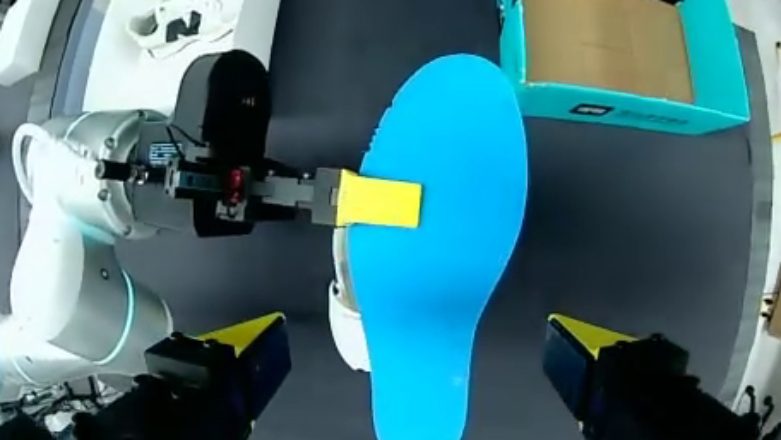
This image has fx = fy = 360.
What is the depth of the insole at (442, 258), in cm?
18.7
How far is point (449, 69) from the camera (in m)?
0.183
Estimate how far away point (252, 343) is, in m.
0.080
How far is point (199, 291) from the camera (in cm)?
57.5
